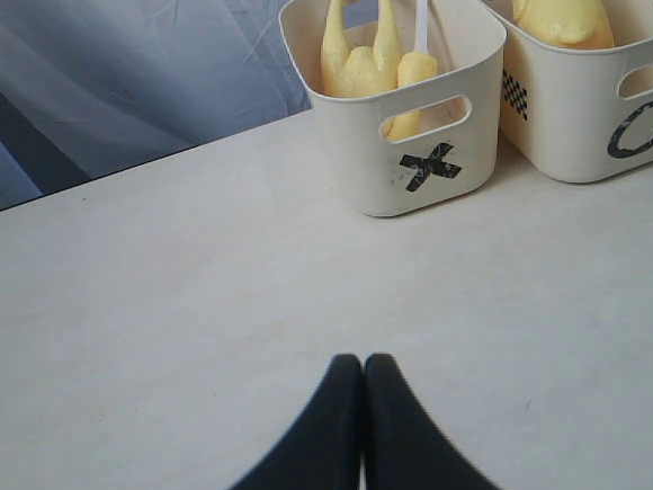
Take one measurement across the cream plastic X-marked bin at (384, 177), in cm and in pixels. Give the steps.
Physical span ≈ 16.3 cm
Edges: (314, 108), (499, 108)
Span in pixels = 499 - 314 = 185 px
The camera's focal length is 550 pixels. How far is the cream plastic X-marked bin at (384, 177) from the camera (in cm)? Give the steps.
Depth = focal length * physical span / span in pixels = 550 * 16.3 / 185 = 48.5 cm
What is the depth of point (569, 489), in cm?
34.9
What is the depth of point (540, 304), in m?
0.445
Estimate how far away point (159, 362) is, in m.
0.476
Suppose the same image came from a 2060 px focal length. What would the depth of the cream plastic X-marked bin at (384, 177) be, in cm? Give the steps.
Depth = focal length * physical span / span in pixels = 2060 * 16.3 / 185 = 181.5 cm
